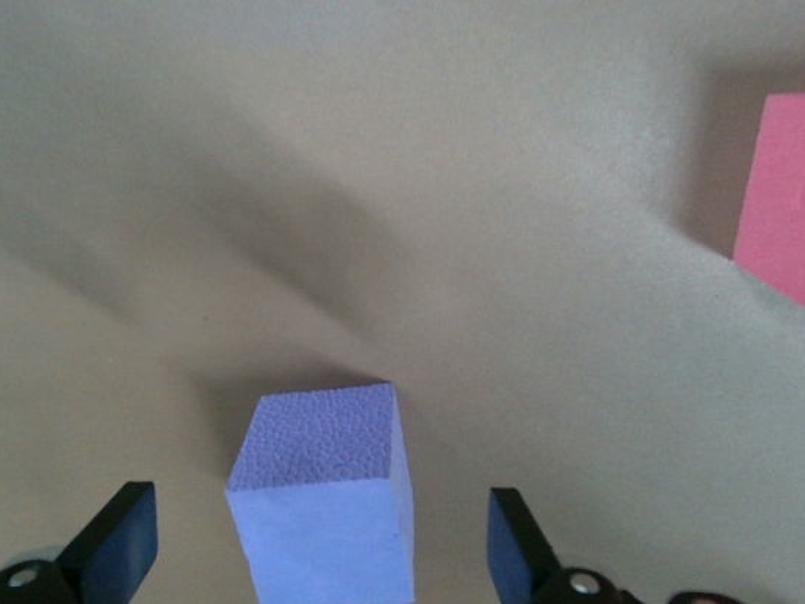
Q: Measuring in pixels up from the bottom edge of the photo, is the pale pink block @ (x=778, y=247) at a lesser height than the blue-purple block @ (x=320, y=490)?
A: No
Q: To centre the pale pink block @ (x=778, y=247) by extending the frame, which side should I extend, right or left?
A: Right
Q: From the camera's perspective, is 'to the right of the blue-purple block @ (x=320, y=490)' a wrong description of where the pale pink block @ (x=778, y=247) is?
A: No
